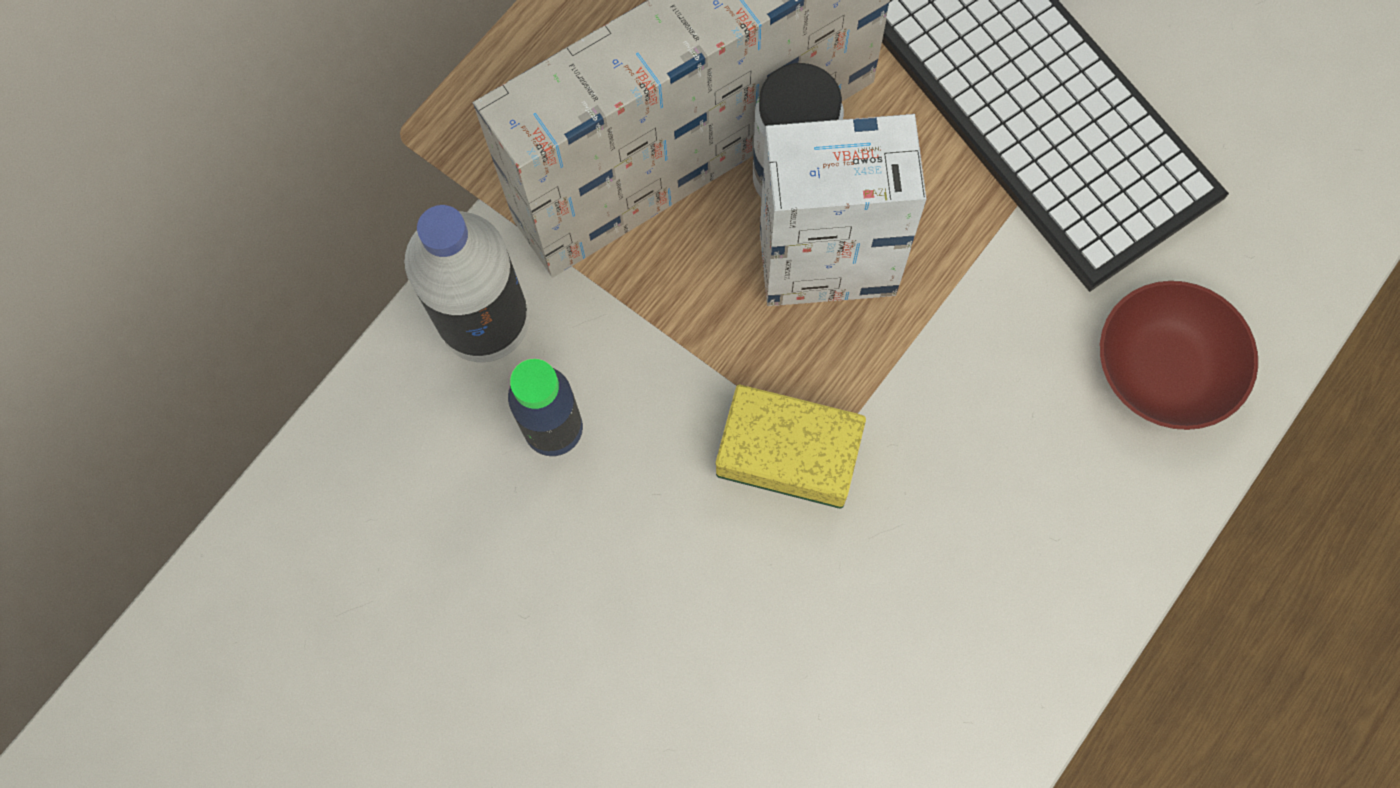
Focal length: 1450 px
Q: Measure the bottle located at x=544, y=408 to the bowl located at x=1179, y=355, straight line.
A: It's about 18.2 inches.
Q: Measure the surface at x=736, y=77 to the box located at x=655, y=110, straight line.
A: It's about 2.6 inches.
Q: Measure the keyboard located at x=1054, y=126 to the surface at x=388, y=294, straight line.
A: It's about 42.8 inches.
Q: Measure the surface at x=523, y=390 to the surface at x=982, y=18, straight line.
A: It's about 18.7 inches.
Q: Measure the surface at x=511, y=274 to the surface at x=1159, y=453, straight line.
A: It's about 18.7 inches.
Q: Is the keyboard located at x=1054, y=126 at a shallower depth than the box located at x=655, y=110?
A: No.
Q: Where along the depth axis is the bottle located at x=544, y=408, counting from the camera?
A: Roughly 37.4 inches from the viewpoint.
